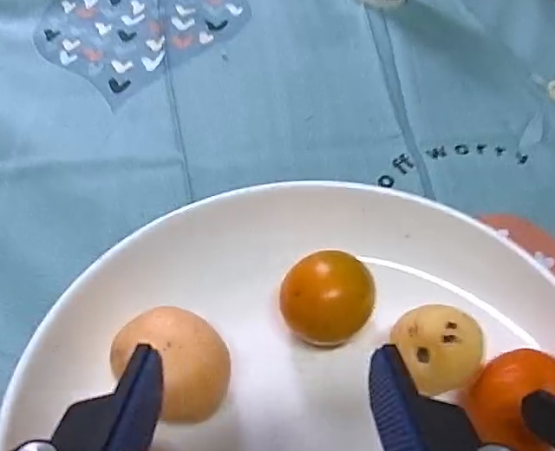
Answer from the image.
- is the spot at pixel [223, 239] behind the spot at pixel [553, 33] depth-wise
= no
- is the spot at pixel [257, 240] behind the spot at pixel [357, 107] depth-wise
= no
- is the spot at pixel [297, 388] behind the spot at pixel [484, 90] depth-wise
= no
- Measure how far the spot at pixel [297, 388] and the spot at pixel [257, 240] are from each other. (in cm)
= 6.7
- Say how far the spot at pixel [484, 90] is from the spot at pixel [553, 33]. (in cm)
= 13.7
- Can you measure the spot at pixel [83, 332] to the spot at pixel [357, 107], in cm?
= 22.4
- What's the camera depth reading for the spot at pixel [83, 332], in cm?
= 19.1
